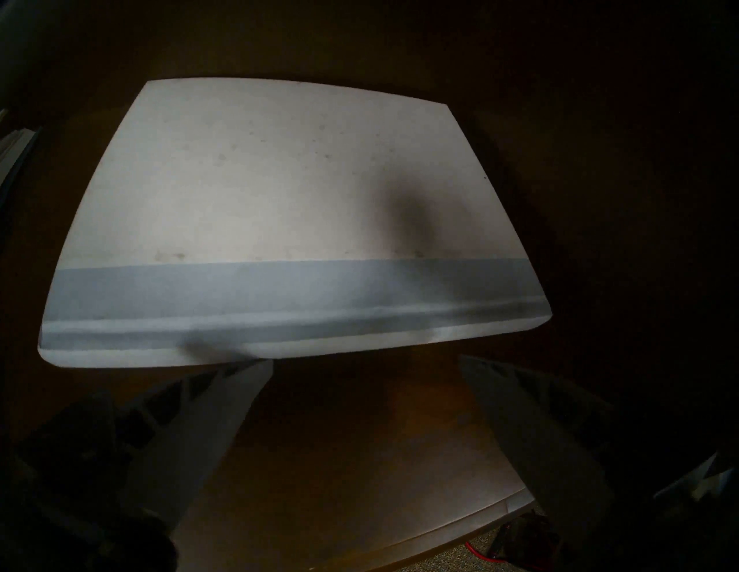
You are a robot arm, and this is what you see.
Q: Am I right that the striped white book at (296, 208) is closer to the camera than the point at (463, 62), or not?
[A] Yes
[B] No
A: A
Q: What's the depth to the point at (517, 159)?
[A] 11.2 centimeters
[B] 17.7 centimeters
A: B
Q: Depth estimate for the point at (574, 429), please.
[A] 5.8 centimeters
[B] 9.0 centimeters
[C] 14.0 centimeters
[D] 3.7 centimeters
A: A
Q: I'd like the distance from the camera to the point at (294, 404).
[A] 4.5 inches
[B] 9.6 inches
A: A
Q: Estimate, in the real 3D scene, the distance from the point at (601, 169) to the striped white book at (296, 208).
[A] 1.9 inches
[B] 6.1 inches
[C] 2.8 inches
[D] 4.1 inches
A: B
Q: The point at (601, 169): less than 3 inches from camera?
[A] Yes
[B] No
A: B
